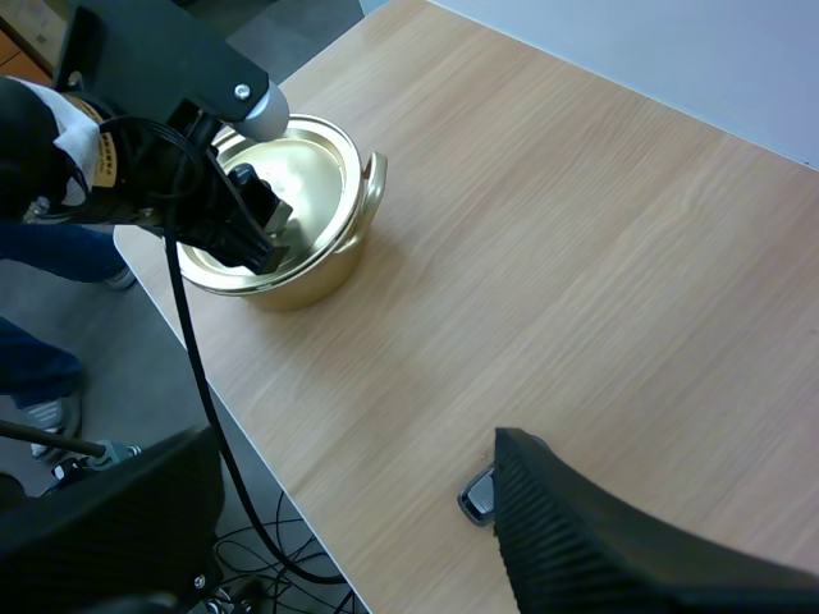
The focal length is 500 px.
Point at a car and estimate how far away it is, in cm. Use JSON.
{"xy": [474, 496], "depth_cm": 30.5}
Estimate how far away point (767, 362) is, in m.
0.318
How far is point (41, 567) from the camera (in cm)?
6.2
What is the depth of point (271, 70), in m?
1.766
